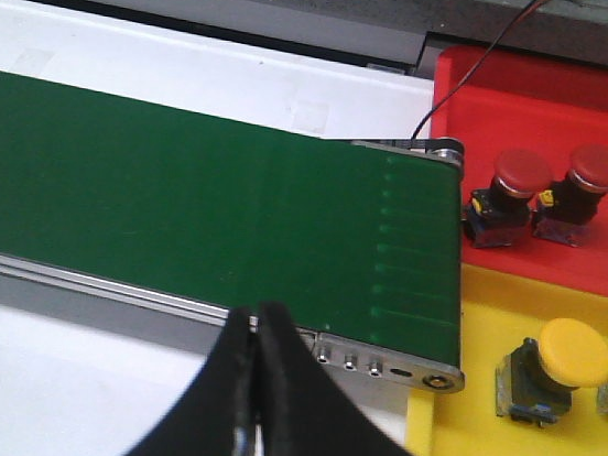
Coming at the red button @ (523, 171) from the side nearest the gripper: is that from the right or left in the image?
A: left
B: right
A: left

Which gripper side, right or left, should face away from the red button @ (523, 171) for a sideways push, as the camera sees it?
A: left
B: right
A: left

